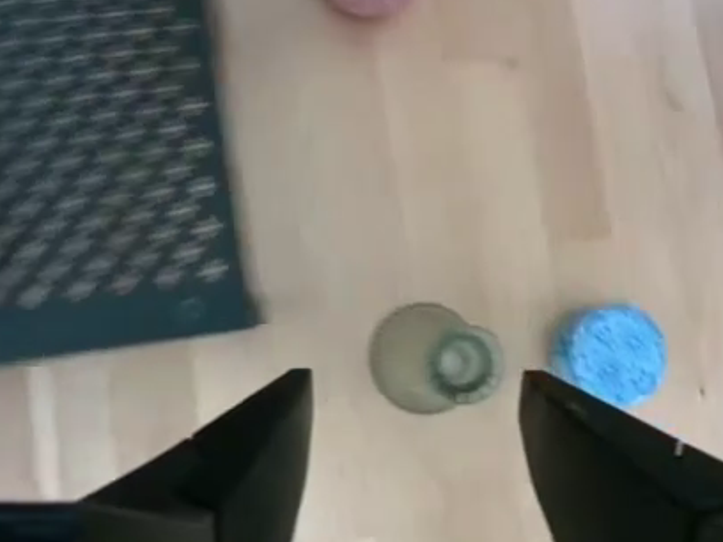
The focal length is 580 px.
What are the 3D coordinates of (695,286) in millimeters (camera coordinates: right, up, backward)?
(227, -10, -387)

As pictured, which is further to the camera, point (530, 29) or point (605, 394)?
point (530, 29)

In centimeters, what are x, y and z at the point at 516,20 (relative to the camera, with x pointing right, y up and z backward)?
(10.5, 17.0, -39.5)

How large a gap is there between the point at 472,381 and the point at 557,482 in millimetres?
188

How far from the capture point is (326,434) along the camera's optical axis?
0.345 meters

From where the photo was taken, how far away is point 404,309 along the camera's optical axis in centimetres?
36.1

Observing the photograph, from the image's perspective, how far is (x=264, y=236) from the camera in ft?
1.168

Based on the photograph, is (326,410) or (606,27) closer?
(326,410)

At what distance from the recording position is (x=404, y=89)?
379 mm

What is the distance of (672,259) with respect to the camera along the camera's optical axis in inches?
15.24

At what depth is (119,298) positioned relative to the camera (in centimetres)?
21.1

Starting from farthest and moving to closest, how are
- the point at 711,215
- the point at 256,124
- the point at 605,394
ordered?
the point at 711,215 > the point at 256,124 > the point at 605,394

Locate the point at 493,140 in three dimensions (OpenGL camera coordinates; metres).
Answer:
(0.087, 0.086, -0.382)

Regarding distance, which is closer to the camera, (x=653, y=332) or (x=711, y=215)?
(x=653, y=332)

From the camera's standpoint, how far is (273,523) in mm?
78

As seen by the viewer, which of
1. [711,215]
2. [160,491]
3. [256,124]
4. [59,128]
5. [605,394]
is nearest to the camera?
[160,491]

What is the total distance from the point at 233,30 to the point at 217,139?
0.594 feet

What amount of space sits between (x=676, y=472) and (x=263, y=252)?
307 mm

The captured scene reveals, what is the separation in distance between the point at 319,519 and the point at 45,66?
0.274 metres

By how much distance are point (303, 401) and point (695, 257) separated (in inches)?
14.99

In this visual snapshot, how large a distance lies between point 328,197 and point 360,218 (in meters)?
0.024

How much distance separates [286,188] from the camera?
36.1 cm

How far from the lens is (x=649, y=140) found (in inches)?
15.60
